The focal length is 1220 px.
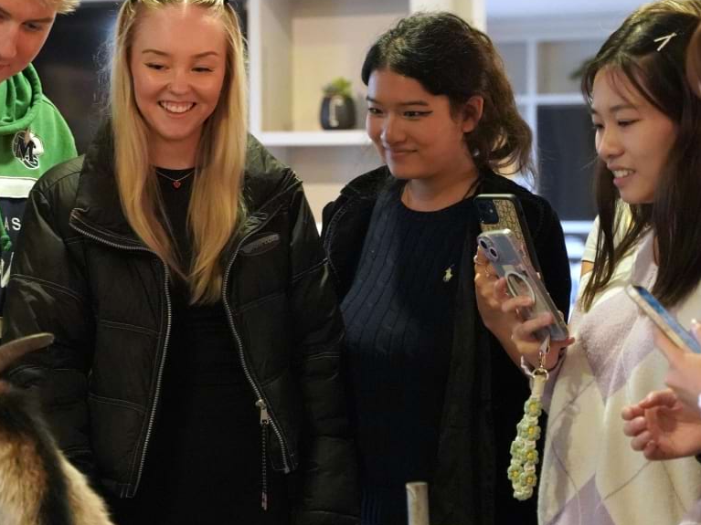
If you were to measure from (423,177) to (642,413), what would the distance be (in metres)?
0.88

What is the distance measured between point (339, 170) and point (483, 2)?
803 mm

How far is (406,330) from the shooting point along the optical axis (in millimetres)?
2051

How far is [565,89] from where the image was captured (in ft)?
35.9

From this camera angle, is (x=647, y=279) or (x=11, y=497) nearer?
(x=11, y=497)

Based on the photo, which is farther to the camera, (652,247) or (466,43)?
(466,43)

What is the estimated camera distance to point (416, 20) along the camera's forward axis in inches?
88.9

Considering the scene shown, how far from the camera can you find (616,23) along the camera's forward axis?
34.4 feet

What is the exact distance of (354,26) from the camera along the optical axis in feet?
14.5

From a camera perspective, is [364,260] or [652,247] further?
[364,260]

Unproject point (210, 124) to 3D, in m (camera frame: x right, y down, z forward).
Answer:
(-0.22, -0.22, 1.92)

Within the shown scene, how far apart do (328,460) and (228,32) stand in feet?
2.23

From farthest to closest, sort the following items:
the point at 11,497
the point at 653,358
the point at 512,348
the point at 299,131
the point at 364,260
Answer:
the point at 299,131 → the point at 364,260 → the point at 512,348 → the point at 653,358 → the point at 11,497

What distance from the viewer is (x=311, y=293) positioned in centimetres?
190

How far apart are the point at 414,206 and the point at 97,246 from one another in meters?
0.64

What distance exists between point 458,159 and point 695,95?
635mm

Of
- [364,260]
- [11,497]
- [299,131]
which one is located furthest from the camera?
[299,131]

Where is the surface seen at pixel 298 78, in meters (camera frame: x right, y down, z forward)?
(-0.19, -0.69, 4.52)

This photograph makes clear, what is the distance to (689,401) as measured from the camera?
4.02ft

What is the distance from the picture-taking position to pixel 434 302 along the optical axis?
2065 millimetres

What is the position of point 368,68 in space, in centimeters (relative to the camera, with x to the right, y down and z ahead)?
(3, -36, 225)

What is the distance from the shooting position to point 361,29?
440 centimetres

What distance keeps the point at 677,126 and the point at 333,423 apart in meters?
0.69
